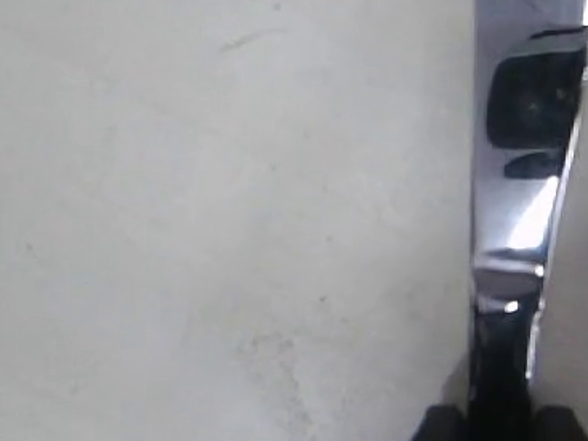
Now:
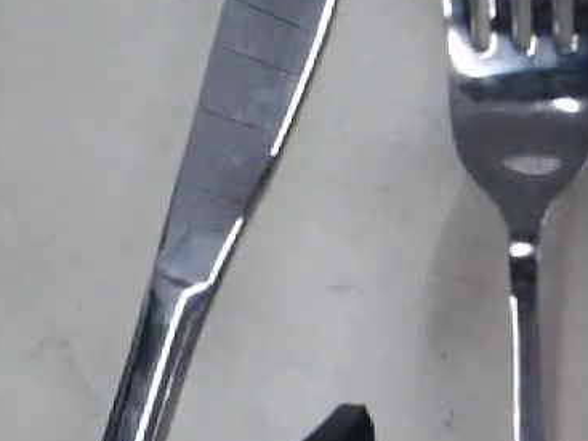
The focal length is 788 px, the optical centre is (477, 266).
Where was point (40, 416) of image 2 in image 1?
[227, 434]
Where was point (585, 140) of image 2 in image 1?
out of view
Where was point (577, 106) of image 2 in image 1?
out of view
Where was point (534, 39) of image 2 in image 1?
out of view
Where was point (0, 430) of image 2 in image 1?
out of view
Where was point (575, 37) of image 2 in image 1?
out of view
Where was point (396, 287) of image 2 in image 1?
out of view
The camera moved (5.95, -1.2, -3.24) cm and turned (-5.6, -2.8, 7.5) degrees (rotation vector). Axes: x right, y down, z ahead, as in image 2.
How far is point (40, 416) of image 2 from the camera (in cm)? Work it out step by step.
Match in image 1: (227, 434)
Lens distortion: too large to triangulate
Depth by eye ≈ 16.5 cm
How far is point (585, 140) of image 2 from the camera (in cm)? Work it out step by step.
Match in image 1: out of view, so can't triangulate
Depth by eye ≈ 13.2 cm
